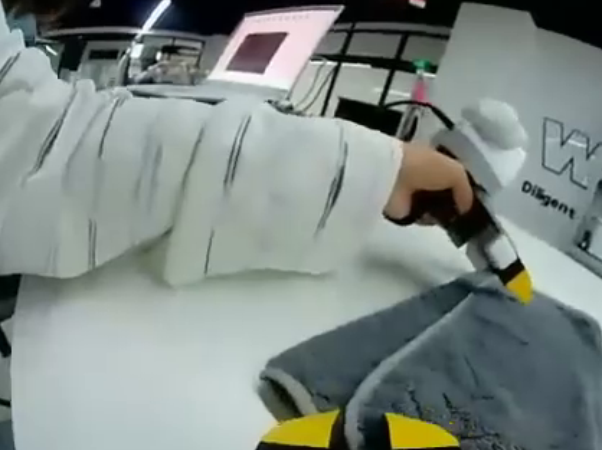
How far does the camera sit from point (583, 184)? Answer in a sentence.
The scene depth at point (583, 184) is 1.67 meters.
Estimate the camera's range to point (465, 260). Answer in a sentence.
Looking through the camera, point (465, 260) is about 0.41 meters away.
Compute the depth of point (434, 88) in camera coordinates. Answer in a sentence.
Looking through the camera, point (434, 88) is about 2.57 meters away.
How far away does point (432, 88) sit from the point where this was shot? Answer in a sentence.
The distance from the camera to point (432, 88) is 2.57 meters.
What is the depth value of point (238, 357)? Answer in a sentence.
The camera is separated from point (238, 357) by 0.17 meters.
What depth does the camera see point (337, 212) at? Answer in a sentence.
From the lens, point (337, 212) is about 0.22 meters away.
